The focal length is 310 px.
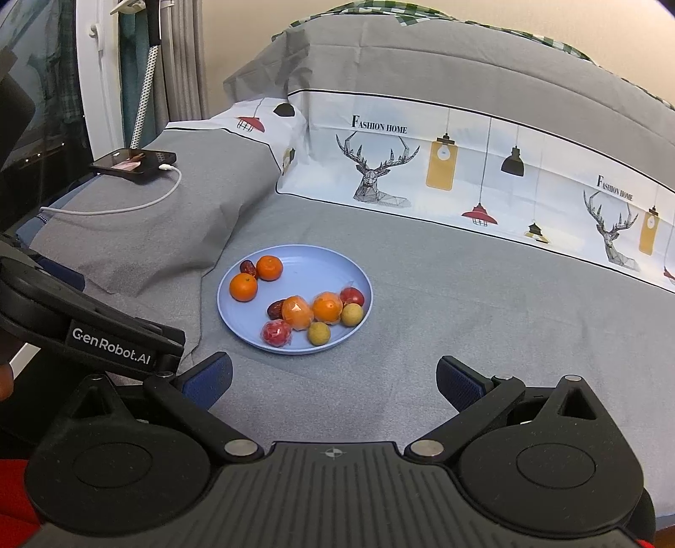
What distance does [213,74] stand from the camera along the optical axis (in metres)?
0.882

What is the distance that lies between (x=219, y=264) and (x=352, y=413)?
0.301 m

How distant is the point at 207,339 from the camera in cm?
34.5

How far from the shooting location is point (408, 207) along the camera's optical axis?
2.063 feet

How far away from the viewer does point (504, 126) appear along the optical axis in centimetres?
56.4

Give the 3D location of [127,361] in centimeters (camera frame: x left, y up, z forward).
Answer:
(7.8, -2.9, 9.7)

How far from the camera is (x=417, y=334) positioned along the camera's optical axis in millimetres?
376

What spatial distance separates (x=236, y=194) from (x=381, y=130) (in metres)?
0.383

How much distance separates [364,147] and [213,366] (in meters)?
0.668

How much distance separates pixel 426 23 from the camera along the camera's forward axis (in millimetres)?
511

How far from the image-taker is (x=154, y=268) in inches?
12.90

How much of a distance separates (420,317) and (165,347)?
13.35 inches

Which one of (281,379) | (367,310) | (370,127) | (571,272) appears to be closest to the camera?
(281,379)

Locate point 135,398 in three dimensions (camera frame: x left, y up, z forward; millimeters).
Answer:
(60, -34, 76)

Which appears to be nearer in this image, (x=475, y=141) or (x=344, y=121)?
(x=475, y=141)

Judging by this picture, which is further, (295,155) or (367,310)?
(295,155)

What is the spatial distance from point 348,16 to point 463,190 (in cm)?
50.8

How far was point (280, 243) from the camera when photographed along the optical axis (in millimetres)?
509

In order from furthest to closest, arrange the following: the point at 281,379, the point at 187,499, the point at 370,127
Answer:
the point at 370,127 → the point at 281,379 → the point at 187,499

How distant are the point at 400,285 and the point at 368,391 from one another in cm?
18.1

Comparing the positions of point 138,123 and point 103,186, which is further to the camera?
point 138,123

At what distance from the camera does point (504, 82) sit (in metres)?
0.518

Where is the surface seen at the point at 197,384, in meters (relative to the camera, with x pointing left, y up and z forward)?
(0.048, -0.035, 0.097)
